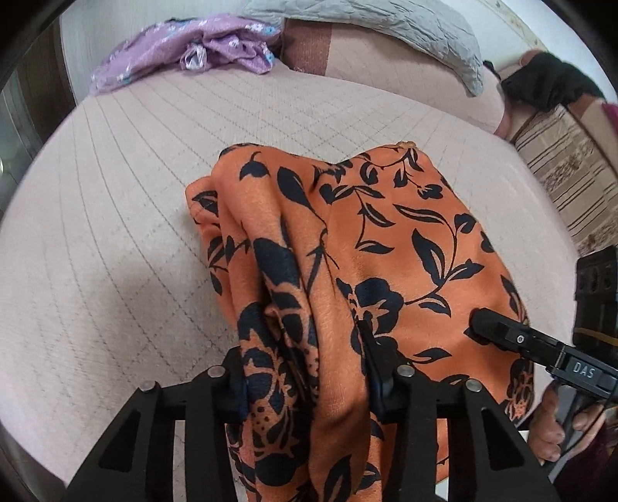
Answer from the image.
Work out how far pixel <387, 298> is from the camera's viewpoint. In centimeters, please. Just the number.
12.5
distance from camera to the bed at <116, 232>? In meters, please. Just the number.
0.165
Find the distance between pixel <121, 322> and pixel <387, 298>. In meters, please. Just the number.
0.186
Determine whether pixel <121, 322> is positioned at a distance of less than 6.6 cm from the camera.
No.
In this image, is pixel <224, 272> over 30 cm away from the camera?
No.
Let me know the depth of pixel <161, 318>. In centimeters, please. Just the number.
14.6
